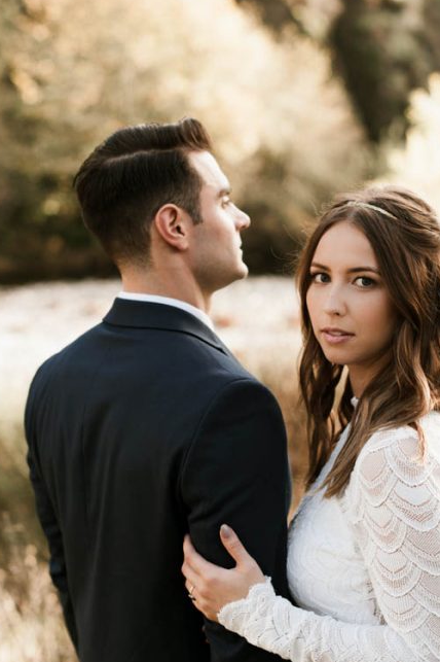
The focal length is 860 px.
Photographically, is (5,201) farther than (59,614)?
Yes

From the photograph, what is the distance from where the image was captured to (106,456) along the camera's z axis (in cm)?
171

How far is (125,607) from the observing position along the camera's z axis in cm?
174

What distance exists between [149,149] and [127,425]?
0.60 metres

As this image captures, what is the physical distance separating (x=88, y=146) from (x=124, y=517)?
18727mm

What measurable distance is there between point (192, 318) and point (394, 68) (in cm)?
2286

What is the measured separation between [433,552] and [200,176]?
91cm

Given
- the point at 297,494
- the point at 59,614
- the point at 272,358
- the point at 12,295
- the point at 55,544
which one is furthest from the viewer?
the point at 12,295

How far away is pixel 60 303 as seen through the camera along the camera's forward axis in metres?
17.6

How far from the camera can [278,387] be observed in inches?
286

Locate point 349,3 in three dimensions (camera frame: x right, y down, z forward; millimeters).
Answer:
(3444, -8724, 23010)

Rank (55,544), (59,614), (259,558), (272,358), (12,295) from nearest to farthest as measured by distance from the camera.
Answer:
(259,558) → (55,544) → (59,614) → (272,358) → (12,295)

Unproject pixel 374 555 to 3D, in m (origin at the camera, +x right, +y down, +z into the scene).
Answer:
(0.28, 0.40, 1.54)

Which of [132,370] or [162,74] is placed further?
[162,74]

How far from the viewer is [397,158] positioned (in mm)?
8181

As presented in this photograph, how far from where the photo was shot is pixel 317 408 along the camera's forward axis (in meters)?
2.12

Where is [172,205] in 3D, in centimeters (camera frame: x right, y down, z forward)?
(-10, -27, 184)

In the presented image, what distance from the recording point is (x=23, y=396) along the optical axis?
644cm

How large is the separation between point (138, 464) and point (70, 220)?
66.1ft

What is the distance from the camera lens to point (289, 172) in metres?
21.7

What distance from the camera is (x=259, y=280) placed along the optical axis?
20.1m

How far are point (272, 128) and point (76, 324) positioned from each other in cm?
834
